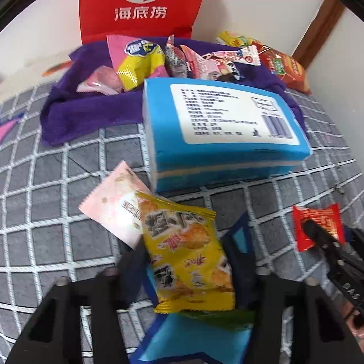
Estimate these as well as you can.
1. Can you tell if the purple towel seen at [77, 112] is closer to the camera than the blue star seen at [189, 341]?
nope
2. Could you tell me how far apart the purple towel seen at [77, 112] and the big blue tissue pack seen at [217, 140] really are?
As the crow flies, the purple towel seen at [77, 112] to the big blue tissue pack seen at [217, 140] is 5.4 in.
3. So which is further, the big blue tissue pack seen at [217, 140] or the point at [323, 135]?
Comparing the big blue tissue pack seen at [217, 140] with the point at [323, 135], the object at greater depth is the point at [323, 135].
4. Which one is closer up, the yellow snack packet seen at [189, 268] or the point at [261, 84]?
Checking the yellow snack packet seen at [189, 268] against the point at [261, 84], the one with less depth is the yellow snack packet seen at [189, 268].
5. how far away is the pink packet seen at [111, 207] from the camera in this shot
Seen from the camera, the pink packet seen at [111, 207] lies at a depth of 4.8 in.
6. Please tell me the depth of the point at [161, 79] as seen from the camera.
Measured from the camera, the point at [161, 79] is 5.1 in away.
